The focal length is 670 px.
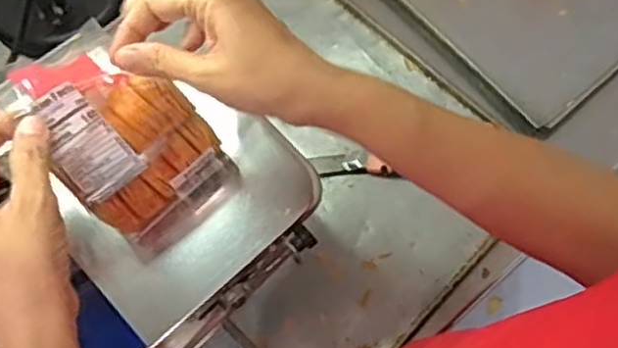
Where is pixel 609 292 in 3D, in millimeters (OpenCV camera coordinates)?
(131, 52, 275)

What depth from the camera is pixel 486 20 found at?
69.4 centimetres

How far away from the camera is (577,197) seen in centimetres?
36.4

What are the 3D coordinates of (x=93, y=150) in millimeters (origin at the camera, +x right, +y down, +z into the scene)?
(-119, -14, 418)

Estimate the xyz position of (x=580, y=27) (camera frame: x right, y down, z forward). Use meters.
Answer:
(0.296, -0.159, 0.686)

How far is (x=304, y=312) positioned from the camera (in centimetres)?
61.7

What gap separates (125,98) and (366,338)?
304mm

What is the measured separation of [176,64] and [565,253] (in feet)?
0.812

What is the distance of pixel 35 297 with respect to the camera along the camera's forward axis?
0.359 m

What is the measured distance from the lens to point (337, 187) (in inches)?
26.03

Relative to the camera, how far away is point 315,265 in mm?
632

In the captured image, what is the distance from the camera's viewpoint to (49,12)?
68.9cm

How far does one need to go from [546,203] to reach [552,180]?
0.044ft

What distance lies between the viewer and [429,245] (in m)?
0.619

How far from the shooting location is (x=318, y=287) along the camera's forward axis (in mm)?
625
